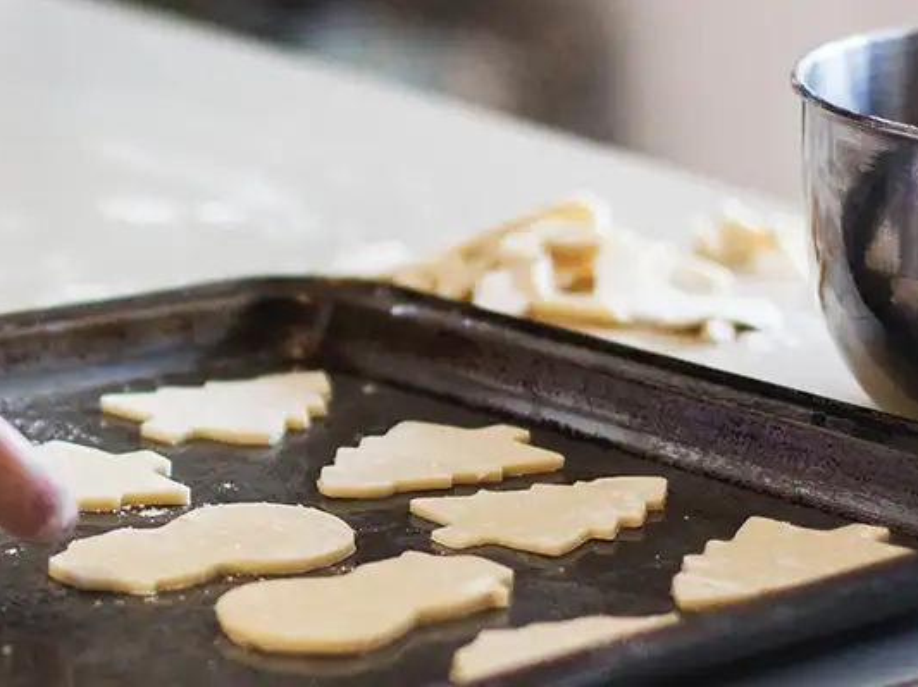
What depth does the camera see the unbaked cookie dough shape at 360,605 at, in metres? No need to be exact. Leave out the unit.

0.98

